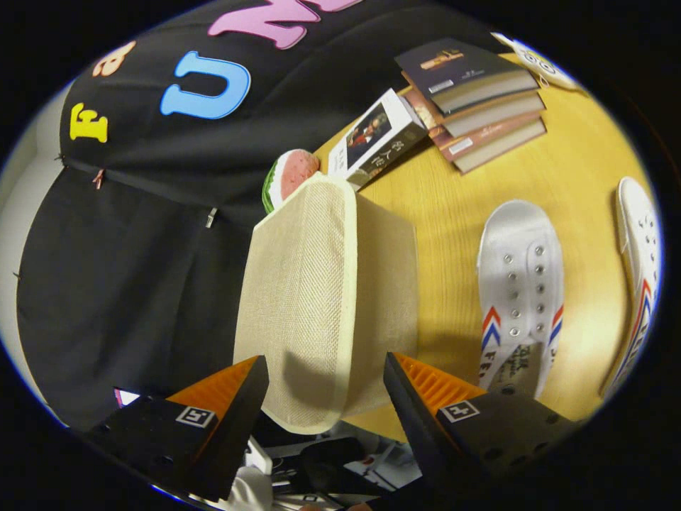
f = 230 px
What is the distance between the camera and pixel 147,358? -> 67.5 cm
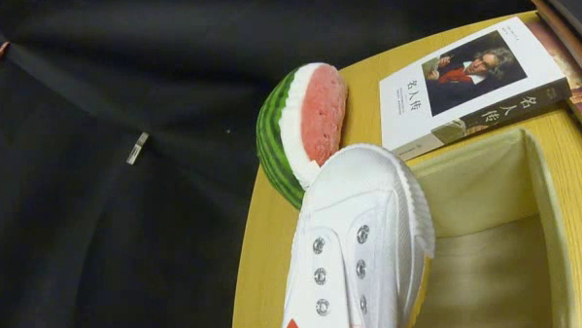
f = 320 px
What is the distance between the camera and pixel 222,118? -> 100.8 cm
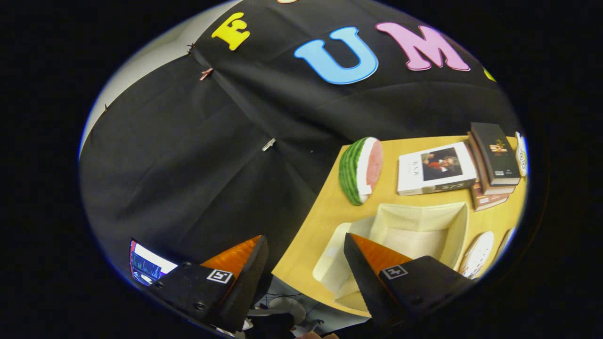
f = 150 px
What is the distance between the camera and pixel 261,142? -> 99.8 cm
